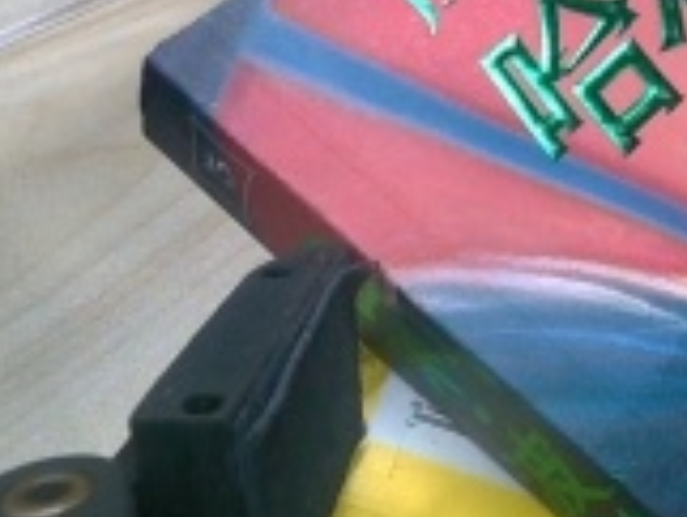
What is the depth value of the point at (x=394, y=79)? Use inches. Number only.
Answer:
4.0
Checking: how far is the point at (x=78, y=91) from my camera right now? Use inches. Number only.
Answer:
7.8
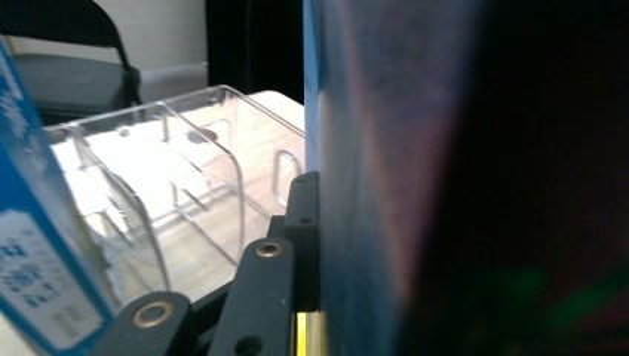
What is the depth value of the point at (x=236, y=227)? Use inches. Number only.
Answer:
15.7
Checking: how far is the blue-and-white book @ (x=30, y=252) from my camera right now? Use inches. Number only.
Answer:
4.7
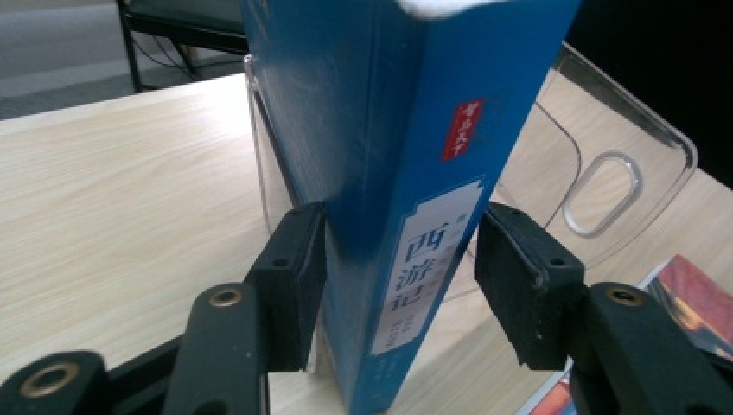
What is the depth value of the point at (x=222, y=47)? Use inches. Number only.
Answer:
37.5
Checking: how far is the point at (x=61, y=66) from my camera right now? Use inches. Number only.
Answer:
49.0
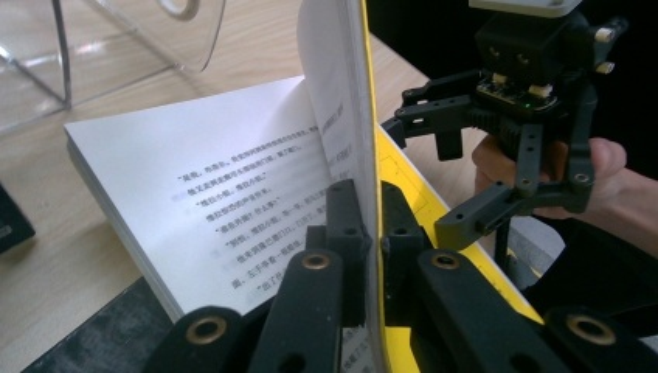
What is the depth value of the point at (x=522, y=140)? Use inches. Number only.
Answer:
7.1
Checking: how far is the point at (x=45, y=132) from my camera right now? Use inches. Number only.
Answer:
6.8
